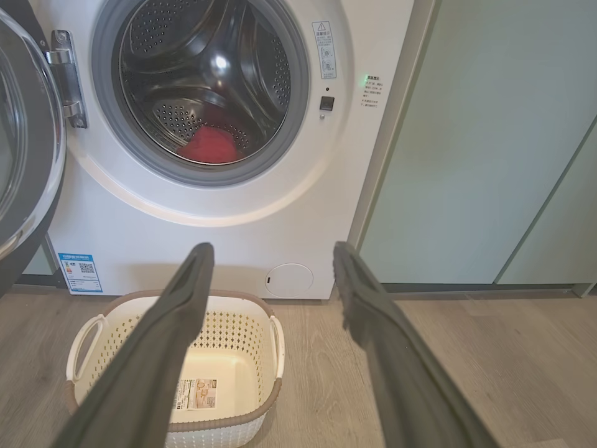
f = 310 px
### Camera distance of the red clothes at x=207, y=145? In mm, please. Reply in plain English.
About 534 millimetres from the camera.

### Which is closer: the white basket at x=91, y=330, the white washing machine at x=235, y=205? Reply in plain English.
That's the white basket.

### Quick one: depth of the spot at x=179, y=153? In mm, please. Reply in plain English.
The spot at x=179, y=153 sits about 537 millimetres away.

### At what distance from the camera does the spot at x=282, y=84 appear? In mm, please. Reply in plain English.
The spot at x=282, y=84 sits about 487 millimetres away.

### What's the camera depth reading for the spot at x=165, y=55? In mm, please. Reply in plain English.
The spot at x=165, y=55 sits about 449 millimetres away.

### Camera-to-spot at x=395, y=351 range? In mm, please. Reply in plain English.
It's 69 millimetres away.

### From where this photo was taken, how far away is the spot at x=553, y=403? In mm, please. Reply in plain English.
Around 659 millimetres.

